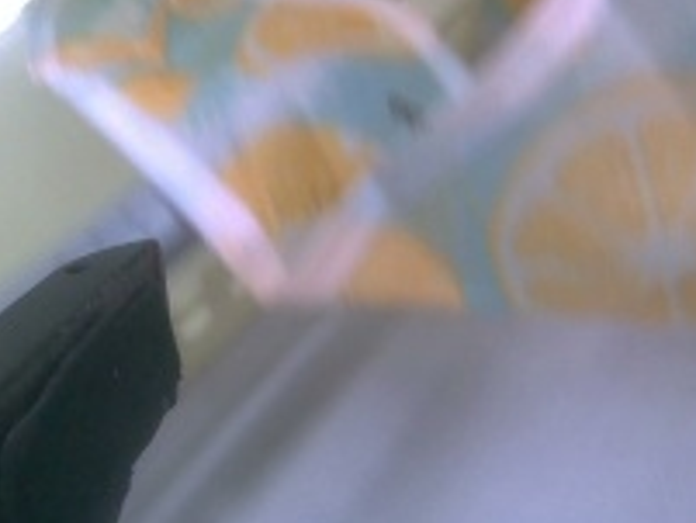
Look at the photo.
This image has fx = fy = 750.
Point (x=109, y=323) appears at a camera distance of 0.079 m.
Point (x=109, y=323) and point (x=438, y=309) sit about 0.133 m from each other.
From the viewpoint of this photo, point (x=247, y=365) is 0.195 m away.
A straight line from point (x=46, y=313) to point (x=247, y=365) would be 0.122 m long.
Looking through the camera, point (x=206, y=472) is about 0.182 m away.
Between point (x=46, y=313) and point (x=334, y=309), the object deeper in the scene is point (x=334, y=309).
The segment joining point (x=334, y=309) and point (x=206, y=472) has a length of 0.051 m.
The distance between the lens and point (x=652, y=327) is 0.198 m.
